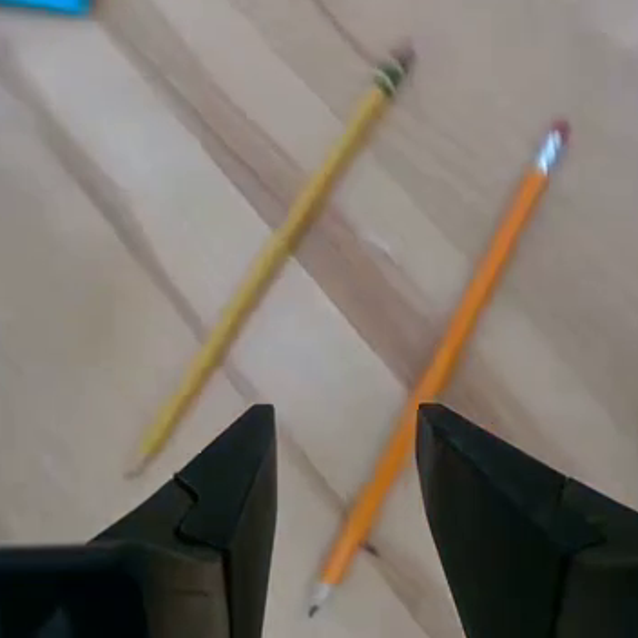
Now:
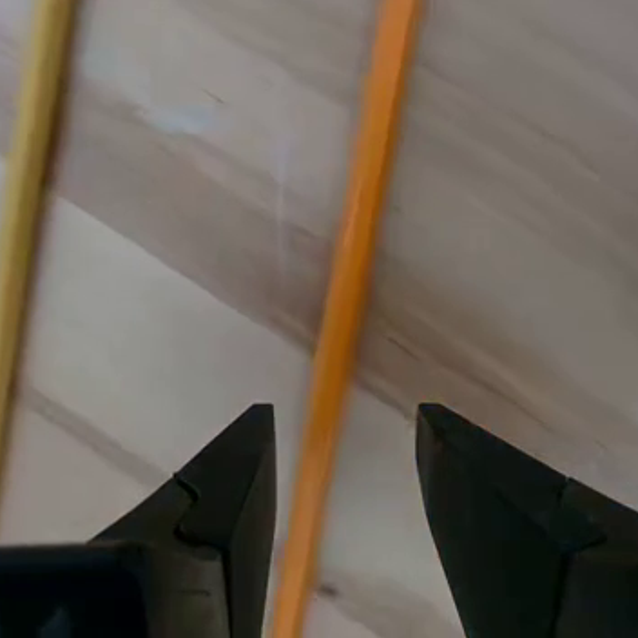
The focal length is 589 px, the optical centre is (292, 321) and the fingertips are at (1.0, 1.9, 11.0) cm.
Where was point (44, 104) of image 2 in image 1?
[307, 208]
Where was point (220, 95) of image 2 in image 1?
[405, 235]
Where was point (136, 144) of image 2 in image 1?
[353, 248]
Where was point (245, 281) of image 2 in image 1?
[387, 340]
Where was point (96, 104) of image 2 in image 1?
[338, 219]
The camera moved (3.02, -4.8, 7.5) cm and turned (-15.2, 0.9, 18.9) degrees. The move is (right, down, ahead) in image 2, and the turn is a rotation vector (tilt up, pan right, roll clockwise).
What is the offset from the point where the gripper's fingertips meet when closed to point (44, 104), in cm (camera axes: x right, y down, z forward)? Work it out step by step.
In image 1: (307, 208)
Lens distortion: small
Corrected for the turn = (307, 208) rotated by (15.2, -0.9, -18.9) degrees = (231, 39)
Disparity in x = 231 − 44 = 187 px
Pixels from centre = 231 − 292 = -61 px
Depth = (focal length × move right − pixels from centre × move ahead) ÷ disparity = (589 × 3.02 − (-61) × 7.5) ÷ 187 = (1778.78 − (-457.5)) ÷ 187 = 2236.28 ÷ 187 = 12.0 cm
Right of the camera = (x − centre x) × depth ÷ focal length = (44 − 292) × 12.0 ÷ 589 = -5.1 cm
Down from the camera = (y − centre y) × depth ÷ focal length = (104 − 321) × 12.0 ÷ 589 = -4.4 cm
Offset = (right, down, depth) − fingertips = (-5.1, -4.4, 12.0) − (1.0, 1.9, 11.0) = (-6.1, -6.3, 1.0) cm
If I closed now, would that point be between the fingertips? no
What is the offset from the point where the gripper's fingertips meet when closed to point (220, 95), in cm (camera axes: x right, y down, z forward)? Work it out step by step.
In image 1: (405, 235)
Lens distortion: small
Corrected for the turn = (405, 235) rotated by (15.2, -0.9, -18.9) degrees = (341, 34)
Disparity in x = 341 − 220 = 121 px
Pixels from centre = 341 − 292 = 49 px
Depth = (focal length × move right − pixels from centre × move ahead) ÷ disparity = (589 × 3.02 − 49 × 7.5) ÷ 121 = (1778.78 − 367.5) ÷ 121 = 1411.28 ÷ 121 = 11.7 cm
Right of the camera = (x − centre x) × depth ÷ focal length = (220 − 292) × 11.7 ÷ 589 = -1.4 cm
Down from the camera = (y − centre y) × depth ÷ focal length = (95 − 321) × 11.7 ÷ 589 = -4.5 cm
Offset = (right, down, depth) − fingertips = (-1.4, -4.5, 11.7) − (1.0, 1.9, 11.0) = (-2.4, -6.4, 0.7) cm
If I closed now, would that point be between the fingertips? no
